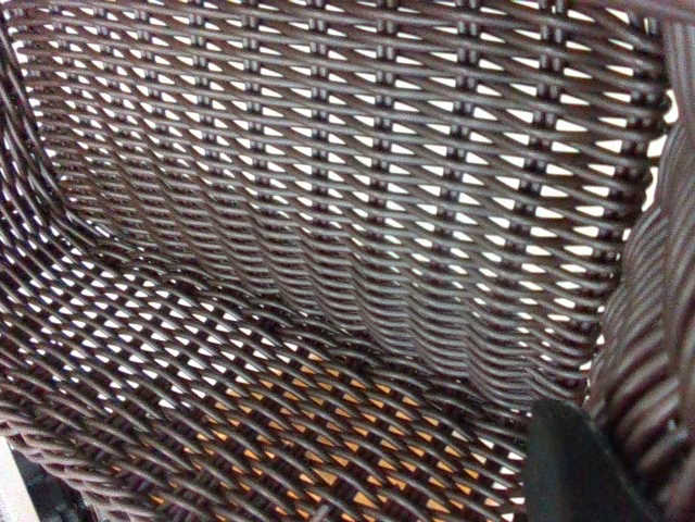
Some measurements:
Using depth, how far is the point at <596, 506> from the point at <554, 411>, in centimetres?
The straight-line distance between the point at <596, 506> and the point at <554, 411> is 2.7 centimetres.
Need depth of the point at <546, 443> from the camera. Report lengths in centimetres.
The point at <546, 443> appears at a camera distance of 10.9 centimetres.
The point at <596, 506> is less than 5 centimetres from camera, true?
nope
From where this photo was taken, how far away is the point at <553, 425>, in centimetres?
The point at <553, 425> appears at a camera distance of 11.1 centimetres.
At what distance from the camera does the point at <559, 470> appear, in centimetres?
The point at <559, 470> has a depth from the camera of 9.9 centimetres.
